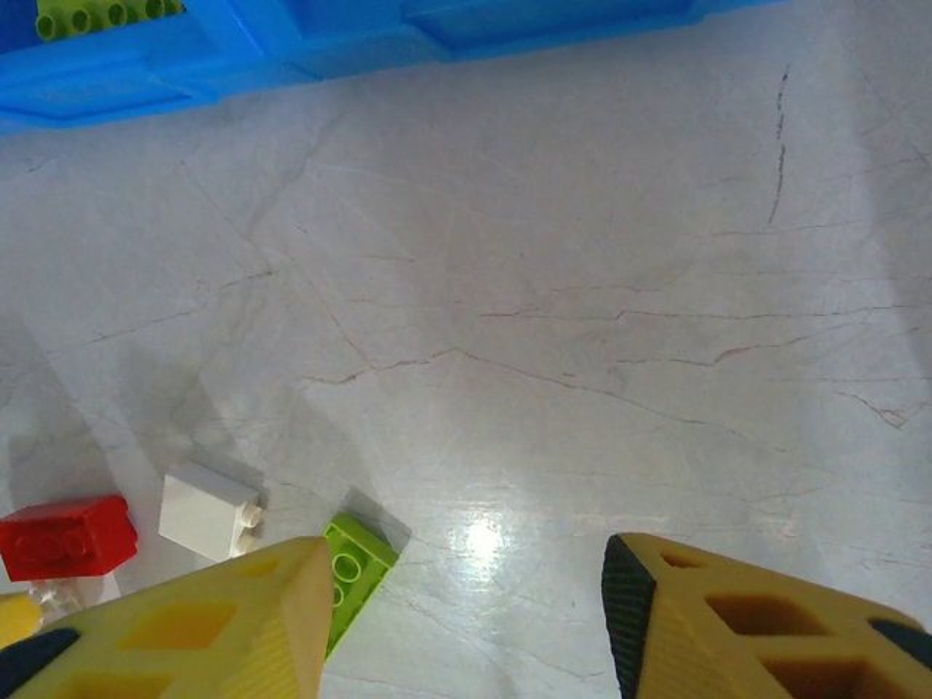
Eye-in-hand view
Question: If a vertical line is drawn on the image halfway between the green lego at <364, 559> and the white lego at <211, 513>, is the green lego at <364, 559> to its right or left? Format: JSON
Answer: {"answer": "right"}

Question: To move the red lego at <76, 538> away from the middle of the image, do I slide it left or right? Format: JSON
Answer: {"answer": "left"}

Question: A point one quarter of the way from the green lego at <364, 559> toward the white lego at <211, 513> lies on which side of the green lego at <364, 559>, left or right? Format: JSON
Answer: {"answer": "left"}

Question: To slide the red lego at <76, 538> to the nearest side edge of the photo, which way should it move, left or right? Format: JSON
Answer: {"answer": "left"}

